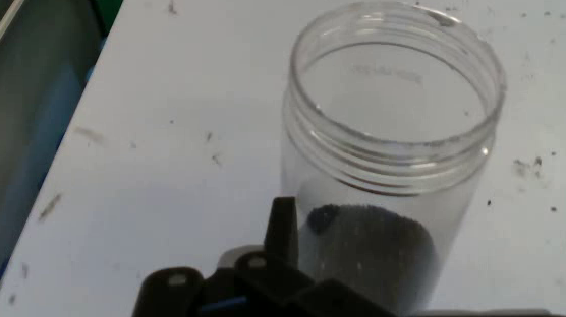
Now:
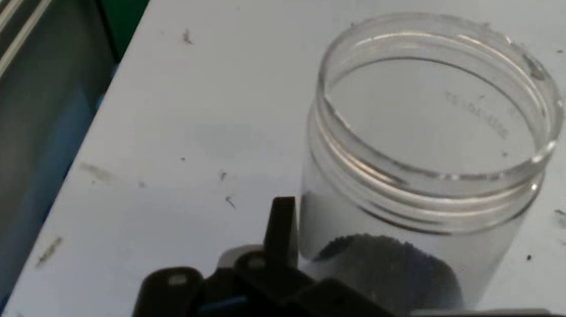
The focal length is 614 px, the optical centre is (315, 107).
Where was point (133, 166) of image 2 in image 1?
[125, 129]
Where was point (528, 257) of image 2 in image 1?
[488, 202]
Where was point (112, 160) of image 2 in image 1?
[105, 124]
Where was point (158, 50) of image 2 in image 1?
[144, 21]
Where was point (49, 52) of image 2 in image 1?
[38, 26]
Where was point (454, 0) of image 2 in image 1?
out of view
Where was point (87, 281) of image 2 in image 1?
[85, 233]
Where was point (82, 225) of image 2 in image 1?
[79, 183]
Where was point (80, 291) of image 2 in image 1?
[80, 242]
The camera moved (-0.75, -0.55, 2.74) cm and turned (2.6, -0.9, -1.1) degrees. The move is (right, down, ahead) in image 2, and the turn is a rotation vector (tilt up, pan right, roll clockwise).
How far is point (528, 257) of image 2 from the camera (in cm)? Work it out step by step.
Same point in image 1: (488, 202)
Lens distortion: small
With the camera's turn undone = (488, 202) rotated by (-2.6, 0.9, 1.1) degrees = (498, 235)
Parallax in x = 498 - 528 = -30 px
Pixels from centre = 498 - 315 = 183 px
Depth = (focal length × move right - pixels from centre × move ahead) / parallax = (614 × (-0.75) - 183 × 2.74) / (-30) = (-460.5 - 501.42) / (-30) = -961.92 / (-30) = 32.1 cm
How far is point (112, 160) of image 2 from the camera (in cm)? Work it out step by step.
Same point in image 1: (105, 124)
Lens distortion: small
With the camera's turn undone = (105, 124) rotated by (-2.6, 0.9, 1.1) degrees = (115, 148)
Parallax in y = 148 - 160 = -12 px
Pixels from centre = 148 - 107 = 41 px
Depth = (focal length × move down - pixels from centre × move ahead) / parallax = (614 × (-0.55) - 41 × 2.74) / (-12) = (-337.7 - 112.34) / (-12) = -450.04 / (-12) = 37.5 cm
